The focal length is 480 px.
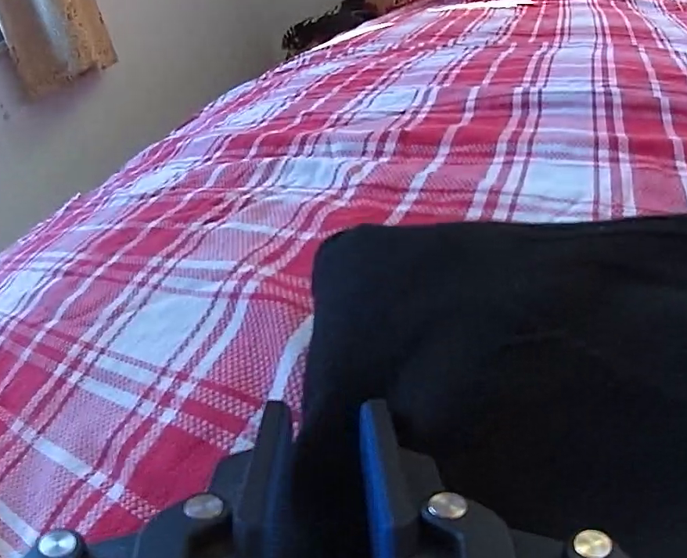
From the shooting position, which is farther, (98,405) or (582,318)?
(98,405)

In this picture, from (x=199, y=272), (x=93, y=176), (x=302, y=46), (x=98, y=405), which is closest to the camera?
(x=98, y=405)

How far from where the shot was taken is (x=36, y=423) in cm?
19.0

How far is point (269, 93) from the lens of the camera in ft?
1.90

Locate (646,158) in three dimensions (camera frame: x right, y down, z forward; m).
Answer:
(0.194, -0.078, 0.256)

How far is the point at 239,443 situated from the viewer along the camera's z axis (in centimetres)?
16.0

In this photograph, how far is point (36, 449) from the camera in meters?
0.18

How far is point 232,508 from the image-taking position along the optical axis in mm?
76

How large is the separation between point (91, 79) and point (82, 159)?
247mm

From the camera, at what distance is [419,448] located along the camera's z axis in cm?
10.5

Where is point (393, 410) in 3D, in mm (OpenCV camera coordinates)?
(12, 32, 114)

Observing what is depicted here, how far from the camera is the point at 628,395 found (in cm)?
9.5

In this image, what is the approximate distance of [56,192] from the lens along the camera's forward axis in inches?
45.76

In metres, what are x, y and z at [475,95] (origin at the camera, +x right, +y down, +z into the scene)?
(0.119, -0.165, 0.397)

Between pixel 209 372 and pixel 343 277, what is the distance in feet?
0.26

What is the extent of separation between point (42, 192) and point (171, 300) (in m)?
1.18

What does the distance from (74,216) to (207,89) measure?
4.444 feet

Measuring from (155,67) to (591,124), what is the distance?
4.786 feet

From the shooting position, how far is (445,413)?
107 mm

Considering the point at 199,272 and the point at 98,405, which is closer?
the point at 98,405

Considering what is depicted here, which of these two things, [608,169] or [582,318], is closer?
[582,318]

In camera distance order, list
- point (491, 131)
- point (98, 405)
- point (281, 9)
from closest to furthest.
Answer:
point (98, 405) → point (491, 131) → point (281, 9)

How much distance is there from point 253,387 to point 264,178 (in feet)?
0.65
